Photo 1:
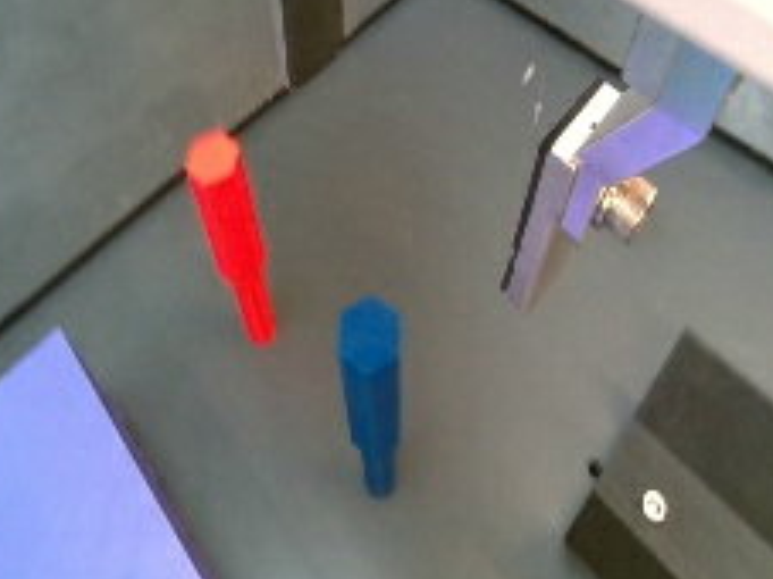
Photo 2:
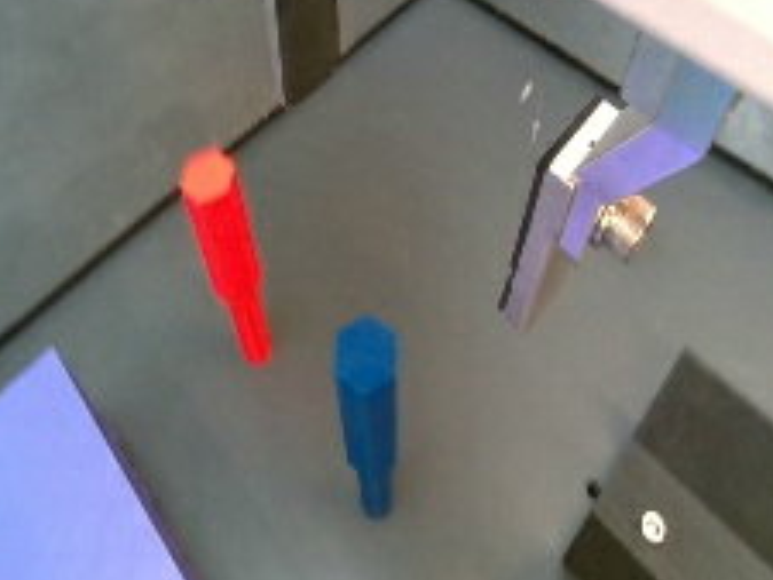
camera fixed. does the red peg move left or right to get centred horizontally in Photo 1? right
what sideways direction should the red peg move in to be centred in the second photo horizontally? right
